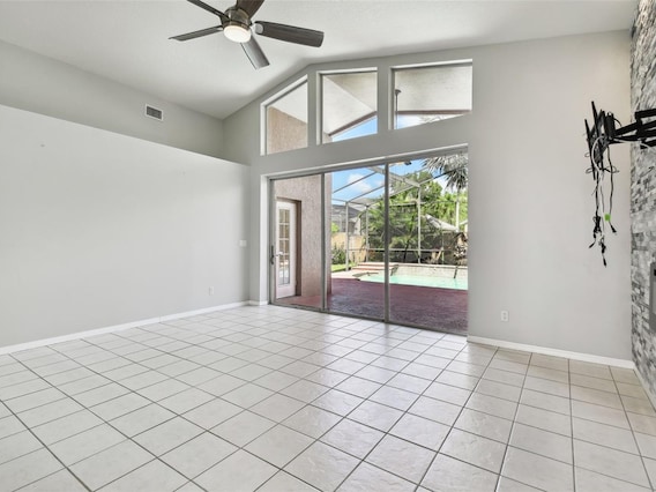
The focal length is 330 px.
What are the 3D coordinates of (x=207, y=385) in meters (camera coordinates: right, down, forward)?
(-1.04, 1.19, 2.79)

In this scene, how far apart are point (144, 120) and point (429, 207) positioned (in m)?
4.79

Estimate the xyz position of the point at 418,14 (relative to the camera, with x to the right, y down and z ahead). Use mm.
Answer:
(962, -2464, 3477)

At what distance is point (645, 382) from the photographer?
8.95 ft

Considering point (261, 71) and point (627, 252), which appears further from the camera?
point (261, 71)

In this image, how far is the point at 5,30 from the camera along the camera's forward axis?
375cm

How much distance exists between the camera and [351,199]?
573 cm

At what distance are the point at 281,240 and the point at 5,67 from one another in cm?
443

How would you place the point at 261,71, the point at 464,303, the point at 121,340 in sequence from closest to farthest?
1. the point at 121,340
2. the point at 261,71
3. the point at 464,303

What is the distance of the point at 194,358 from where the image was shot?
341 cm

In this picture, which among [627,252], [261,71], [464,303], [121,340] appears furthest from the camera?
[464,303]

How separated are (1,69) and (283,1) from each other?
3.56 metres

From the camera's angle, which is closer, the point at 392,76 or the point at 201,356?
the point at 201,356

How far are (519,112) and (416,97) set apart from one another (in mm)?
1372

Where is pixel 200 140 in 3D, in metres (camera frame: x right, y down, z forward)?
(-2.46, -2.04, 6.25)

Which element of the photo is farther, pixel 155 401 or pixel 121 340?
pixel 121 340

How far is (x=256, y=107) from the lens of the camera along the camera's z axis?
19.9ft

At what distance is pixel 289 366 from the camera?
319 cm

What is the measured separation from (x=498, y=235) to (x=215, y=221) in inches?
171

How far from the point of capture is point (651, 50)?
8.28 feet

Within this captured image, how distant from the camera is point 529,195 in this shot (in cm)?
361

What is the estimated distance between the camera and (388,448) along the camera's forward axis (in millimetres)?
1954

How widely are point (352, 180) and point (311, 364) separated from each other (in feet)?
10.7
